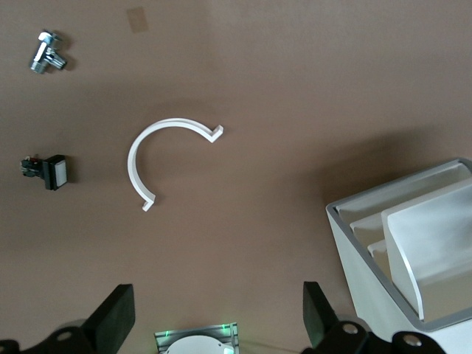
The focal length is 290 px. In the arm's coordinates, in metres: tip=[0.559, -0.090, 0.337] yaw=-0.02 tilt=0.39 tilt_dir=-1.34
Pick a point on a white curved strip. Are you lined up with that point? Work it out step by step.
White curved strip: at (210, 134)
Spot straight below the gripper: (210, 126)
Error right in the image ~ 0.000 m
Error up in the image ~ -0.009 m
Image right, in the arm's axes = (cos(yaw), sin(yaw)) = (cos(-0.02), sin(-0.02)) = (1.000, -0.020)
Image up, in the arm's axes = (-sin(yaw), cos(yaw)) = (0.020, 1.000)
Move = error right * image right + error up * image up = 0.000 * (1.000, -0.020) + (-0.009) * (0.020, 1.000) = (0.000, -0.009) m
Goal = tip + move = (0.559, -0.090) + (0.000, -0.009) = (0.559, -0.099) m
Length of the move = sqrt(0.000**2 + (-0.009)**2) = 0.009 m
Lined up (within 0.02 m)? 0.009 < 0.02, so yes
